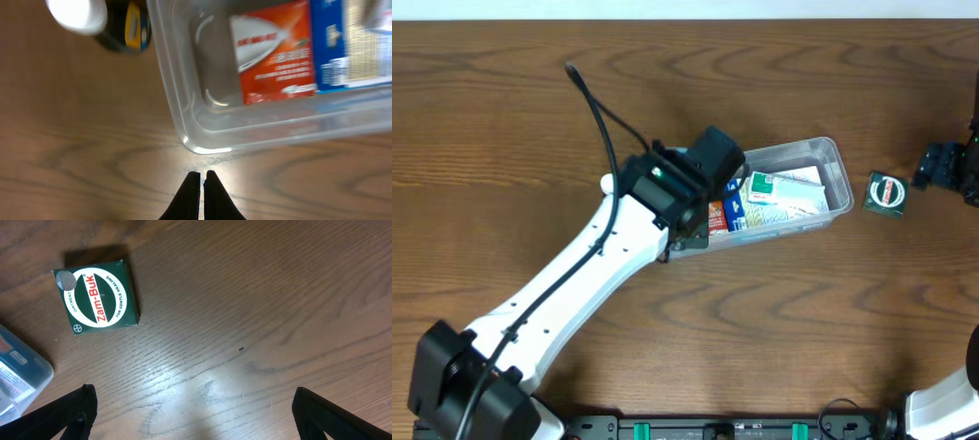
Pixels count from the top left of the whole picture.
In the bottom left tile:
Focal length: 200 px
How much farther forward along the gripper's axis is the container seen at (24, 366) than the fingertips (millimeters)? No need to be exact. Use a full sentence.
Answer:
Measured along the approach axis, the fingertips are short of the container seen at (24, 366) by 95 mm.
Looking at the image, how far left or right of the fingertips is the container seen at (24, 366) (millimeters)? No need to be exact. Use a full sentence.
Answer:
Measured sideways from the fingers, the position of the container seen at (24, 366) is 175 mm to the left.
